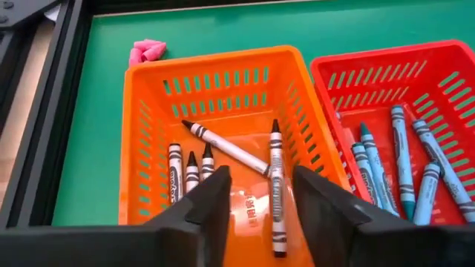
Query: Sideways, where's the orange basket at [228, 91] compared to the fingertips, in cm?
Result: Probably 1.9 centimeters to the left.
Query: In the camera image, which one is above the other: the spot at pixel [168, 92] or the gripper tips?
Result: The spot at pixel [168, 92] appears above the gripper tips in the camera image.
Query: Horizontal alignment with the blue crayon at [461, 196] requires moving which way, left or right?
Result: Hmm, right.
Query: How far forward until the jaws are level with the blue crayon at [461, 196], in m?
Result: Estimated 0.047 meters.
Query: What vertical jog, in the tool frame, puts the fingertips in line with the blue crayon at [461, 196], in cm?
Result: The gripper should go 4.2 centimeters down.
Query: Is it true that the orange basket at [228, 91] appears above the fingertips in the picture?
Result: Yes.
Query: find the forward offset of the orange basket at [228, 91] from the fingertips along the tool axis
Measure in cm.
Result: Approx. 8.3 centimeters.
